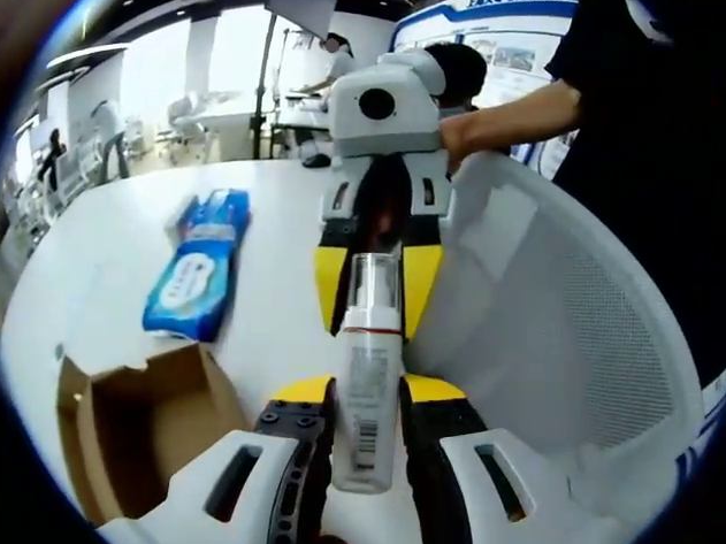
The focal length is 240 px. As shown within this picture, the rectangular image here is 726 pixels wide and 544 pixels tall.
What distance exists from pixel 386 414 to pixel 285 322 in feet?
0.783

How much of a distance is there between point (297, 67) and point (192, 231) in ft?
12.302

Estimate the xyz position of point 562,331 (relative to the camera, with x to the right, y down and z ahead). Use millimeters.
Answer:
(200, 61, 179)

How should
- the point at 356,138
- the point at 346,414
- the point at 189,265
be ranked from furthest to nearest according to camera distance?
the point at 189,265 → the point at 356,138 → the point at 346,414

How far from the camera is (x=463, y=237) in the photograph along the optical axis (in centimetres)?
29.6

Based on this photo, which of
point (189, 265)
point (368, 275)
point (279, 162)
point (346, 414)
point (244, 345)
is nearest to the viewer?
point (346, 414)

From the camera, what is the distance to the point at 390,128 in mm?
141

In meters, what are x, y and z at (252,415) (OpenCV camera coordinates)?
(-0.119, 0.153, 0.208)

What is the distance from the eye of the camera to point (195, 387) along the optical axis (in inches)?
7.70

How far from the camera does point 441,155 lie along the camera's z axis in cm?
15.3

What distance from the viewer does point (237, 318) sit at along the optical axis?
0.955 ft

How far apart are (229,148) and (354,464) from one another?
2.570 metres

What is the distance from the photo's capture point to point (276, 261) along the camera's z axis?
0.378 meters

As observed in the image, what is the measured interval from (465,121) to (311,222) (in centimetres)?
34.2

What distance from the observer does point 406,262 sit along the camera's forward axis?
0.121 meters

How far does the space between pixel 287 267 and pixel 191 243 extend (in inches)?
6.74

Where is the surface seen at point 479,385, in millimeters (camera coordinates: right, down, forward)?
(137, 135, 242)

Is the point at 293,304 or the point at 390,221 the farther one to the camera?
the point at 293,304

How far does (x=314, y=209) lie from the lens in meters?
0.506

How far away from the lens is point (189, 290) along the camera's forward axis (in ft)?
0.856

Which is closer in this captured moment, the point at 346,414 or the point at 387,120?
the point at 346,414

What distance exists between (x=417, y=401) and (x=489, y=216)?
0.256 m

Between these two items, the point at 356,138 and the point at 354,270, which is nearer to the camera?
the point at 354,270
